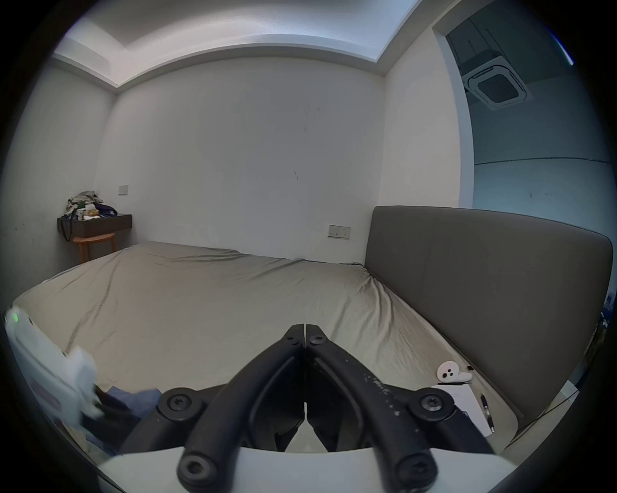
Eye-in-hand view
Operator: Estimate depth: pixel <434, 307>. Give it in mm.
Robot: 614 millimeters.
Operator: Estimate depth: pixel <393, 329>. Give it in mm.
Robot: 616 millimeters.
Operator: Estimate depth: pixel <428, 147>. Give it in mm.
Robot: 772 millimeters.
